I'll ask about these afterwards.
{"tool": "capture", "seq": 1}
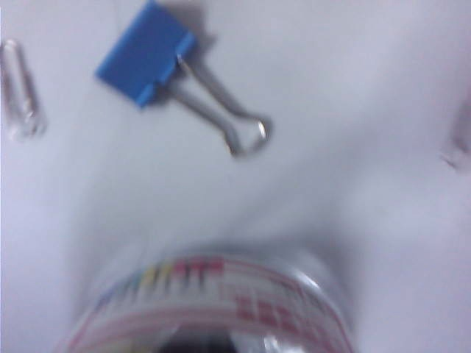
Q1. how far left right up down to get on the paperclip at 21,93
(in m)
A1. 0.056 meters left and 0.051 meters up to line up with the paperclip at 21,93.

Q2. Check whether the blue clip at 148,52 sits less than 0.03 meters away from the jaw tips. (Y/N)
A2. N

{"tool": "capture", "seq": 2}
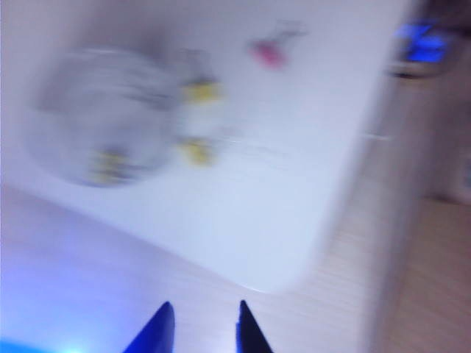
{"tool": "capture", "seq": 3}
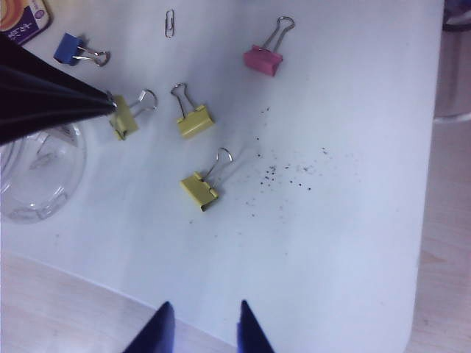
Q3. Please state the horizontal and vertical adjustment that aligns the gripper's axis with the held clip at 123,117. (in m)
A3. 0.069 meters left and 0.001 meters up, then it's aligned.

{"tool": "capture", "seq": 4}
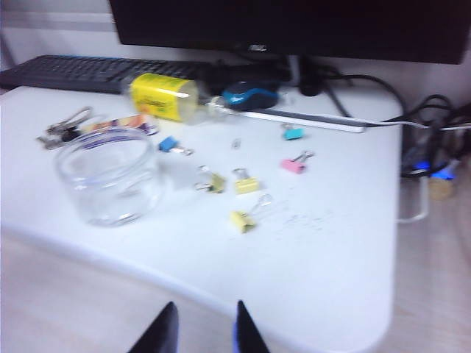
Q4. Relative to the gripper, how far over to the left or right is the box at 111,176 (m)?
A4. 0.131 meters left to line up with the box at 111,176.

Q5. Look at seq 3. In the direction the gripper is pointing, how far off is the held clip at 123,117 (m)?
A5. Close to 0.139 meters.

